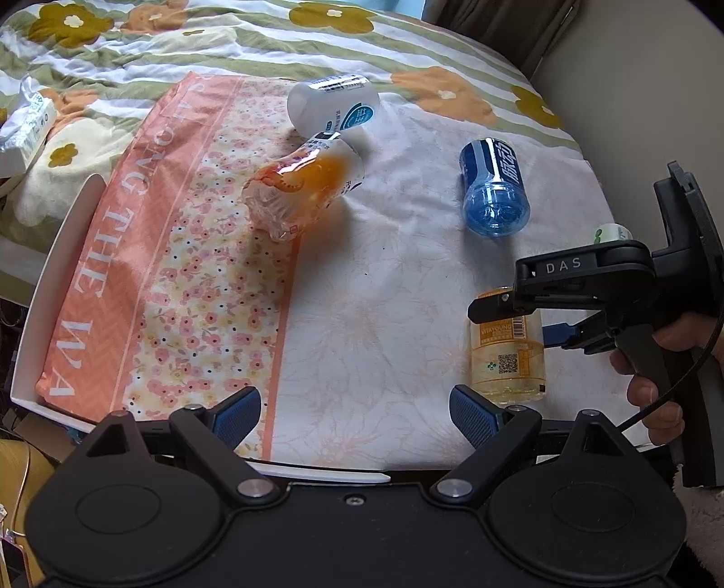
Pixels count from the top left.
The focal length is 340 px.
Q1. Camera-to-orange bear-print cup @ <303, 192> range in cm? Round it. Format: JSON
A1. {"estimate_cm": 22}

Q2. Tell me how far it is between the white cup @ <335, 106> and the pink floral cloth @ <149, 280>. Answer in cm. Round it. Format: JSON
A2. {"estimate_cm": 22}

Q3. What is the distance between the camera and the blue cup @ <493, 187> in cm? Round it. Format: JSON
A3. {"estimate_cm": 26}

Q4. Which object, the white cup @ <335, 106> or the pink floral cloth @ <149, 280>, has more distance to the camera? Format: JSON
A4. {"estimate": "white cup"}

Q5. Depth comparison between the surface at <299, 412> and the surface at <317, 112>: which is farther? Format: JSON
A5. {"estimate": "surface at <317, 112>"}

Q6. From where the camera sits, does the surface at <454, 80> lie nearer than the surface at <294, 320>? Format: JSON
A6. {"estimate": false}

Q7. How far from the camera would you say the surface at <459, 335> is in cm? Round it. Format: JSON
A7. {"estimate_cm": 27}

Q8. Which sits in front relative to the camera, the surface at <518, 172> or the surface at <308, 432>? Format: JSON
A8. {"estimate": "surface at <308, 432>"}

